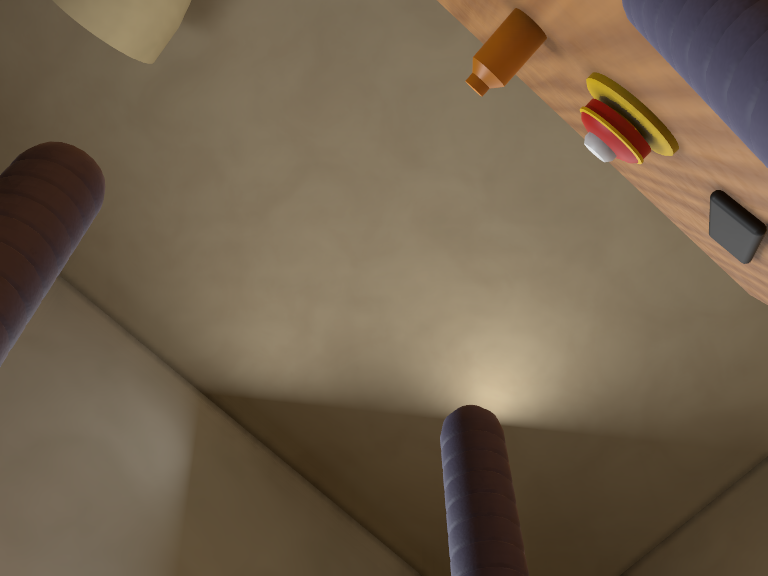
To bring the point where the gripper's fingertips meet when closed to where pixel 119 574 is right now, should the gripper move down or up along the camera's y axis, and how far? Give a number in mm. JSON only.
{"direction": "down", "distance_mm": 935}

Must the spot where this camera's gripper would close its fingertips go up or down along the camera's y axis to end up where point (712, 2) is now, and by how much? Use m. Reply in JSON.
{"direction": "up", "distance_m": 0.020}

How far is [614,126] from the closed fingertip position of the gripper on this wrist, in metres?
0.519

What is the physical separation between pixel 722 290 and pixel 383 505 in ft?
6.065

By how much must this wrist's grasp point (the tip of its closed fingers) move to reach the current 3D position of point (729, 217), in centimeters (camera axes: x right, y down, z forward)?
(32.5, -5.2, 47.6)

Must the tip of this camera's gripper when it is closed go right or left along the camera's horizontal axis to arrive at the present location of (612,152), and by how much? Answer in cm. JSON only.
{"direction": "right", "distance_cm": 21.6}

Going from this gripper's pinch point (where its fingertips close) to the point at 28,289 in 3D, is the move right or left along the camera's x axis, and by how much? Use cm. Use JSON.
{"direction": "left", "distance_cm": 5.7}

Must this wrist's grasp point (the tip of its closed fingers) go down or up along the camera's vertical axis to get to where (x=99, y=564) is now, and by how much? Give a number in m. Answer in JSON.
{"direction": "down", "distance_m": 0.893}

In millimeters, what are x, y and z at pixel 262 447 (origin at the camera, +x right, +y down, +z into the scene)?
(-592, 777, 3171)

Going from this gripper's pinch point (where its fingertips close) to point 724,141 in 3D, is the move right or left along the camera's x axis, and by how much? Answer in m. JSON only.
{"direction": "right", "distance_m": 0.249}

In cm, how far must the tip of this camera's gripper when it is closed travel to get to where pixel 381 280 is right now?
278.9

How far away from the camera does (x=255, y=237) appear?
2.938 meters

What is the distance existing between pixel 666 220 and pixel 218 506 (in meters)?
2.201

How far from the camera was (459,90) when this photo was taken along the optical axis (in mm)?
2693

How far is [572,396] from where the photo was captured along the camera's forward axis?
2975 millimetres

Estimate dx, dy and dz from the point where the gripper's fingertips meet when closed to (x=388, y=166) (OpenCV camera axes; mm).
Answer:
(17, -508, 2659)

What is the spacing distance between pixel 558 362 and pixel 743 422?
86.9cm

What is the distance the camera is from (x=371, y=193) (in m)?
2.836

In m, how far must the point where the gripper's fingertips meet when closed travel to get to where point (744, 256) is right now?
0.719

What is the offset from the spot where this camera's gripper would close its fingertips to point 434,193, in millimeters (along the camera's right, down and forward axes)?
(216, -393, 2668)
